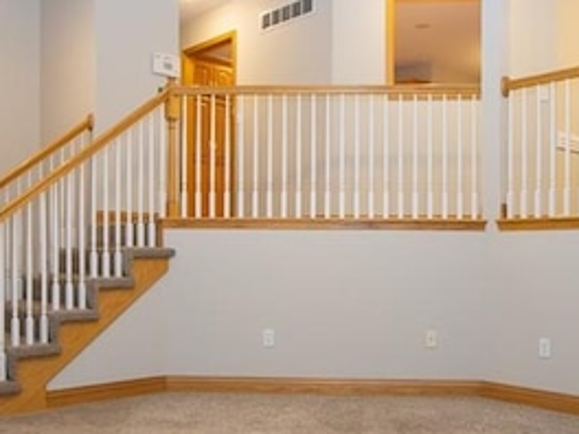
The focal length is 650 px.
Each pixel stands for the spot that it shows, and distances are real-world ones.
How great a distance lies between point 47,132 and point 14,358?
295 cm

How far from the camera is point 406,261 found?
4.51 metres

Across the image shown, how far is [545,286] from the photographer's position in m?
4.12

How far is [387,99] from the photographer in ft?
15.6

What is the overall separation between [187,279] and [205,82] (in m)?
3.75

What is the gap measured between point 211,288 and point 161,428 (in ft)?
4.13

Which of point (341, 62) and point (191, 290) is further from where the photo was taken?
point (341, 62)

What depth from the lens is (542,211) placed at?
13.9ft

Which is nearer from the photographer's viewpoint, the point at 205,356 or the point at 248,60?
the point at 205,356

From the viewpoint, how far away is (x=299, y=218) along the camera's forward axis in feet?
15.1

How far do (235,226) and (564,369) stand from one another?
7.94 feet

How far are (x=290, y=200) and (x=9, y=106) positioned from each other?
9.34 feet

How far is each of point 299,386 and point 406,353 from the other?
79cm

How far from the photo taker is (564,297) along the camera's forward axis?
402cm

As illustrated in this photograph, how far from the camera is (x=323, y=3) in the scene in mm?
6206

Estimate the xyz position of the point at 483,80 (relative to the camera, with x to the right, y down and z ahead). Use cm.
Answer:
(137, -95, 453)

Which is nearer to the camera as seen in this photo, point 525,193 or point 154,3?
point 525,193

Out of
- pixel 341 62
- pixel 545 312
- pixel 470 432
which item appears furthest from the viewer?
pixel 341 62

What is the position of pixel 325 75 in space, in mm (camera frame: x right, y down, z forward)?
(350, -1294, 6071)

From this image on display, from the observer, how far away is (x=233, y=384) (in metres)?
4.60

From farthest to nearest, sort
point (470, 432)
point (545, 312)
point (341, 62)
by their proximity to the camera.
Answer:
point (341, 62) > point (545, 312) > point (470, 432)

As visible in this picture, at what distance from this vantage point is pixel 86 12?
5894 mm

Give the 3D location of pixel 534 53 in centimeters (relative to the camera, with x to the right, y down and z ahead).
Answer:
(213, -141, 560)
